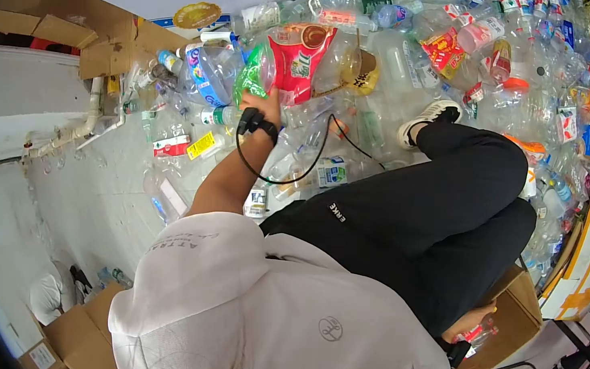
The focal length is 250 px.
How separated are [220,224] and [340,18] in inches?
27.27

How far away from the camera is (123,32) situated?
2.792ft

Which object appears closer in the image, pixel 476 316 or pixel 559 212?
pixel 476 316

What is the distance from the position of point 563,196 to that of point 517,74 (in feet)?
1.839

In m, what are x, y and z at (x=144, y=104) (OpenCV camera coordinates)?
(-0.681, -0.322, 0.907)

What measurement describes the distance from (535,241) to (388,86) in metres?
0.900

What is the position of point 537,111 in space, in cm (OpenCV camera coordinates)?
(74.8, -20.7, 46.5)

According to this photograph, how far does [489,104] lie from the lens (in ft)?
1.894

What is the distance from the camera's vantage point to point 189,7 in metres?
0.565

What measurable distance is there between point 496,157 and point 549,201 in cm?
80.2

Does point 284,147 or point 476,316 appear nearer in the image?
point 476,316

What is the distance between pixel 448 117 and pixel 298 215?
551 millimetres

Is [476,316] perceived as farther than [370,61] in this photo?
No

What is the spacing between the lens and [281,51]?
0.573 meters

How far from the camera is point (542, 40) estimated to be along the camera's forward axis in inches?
17.28

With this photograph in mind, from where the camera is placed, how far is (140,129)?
3.210 feet

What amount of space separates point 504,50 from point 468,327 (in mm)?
781

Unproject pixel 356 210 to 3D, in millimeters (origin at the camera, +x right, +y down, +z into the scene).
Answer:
(88, 39, 353)

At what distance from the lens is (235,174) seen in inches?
15.26

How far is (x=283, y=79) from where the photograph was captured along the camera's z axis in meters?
0.589

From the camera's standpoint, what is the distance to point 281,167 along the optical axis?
82.2cm
